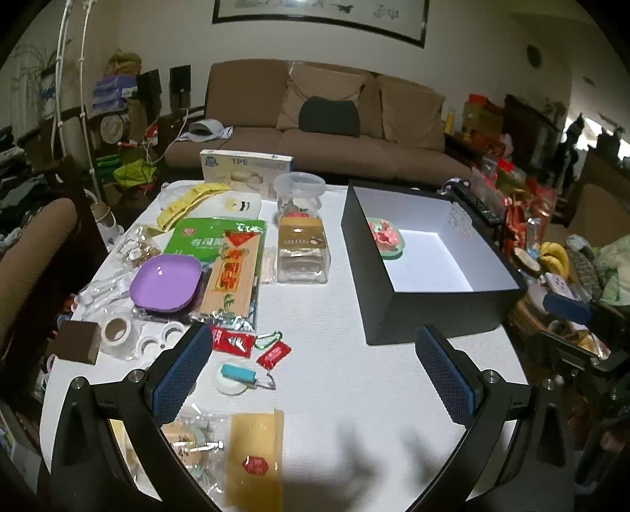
| which farther the yellow packet near (256,457) or the bamboo mat near (232,280) | the bamboo mat |
| the green packet near (205,236) depth value | 19.1 inches |
| spatial distance the purple dish near (165,284) to the bamboo mat near (232,280) | 4.9 inches |
| more distant of the purple dish near (165,284) / the white disc near (230,386) | the purple dish |
| front-most of the white table near (347,378), the spot at (230,202) | the white table near (347,378) |
| the spot at (336,67) distance from lens | 52.7 inches |
| nearest to cam (the spot at (148,378)|the spot at (324,108)) | the spot at (148,378) |
| deeper of the spot at (273,104) and the spot at (367,270) | the spot at (273,104) |
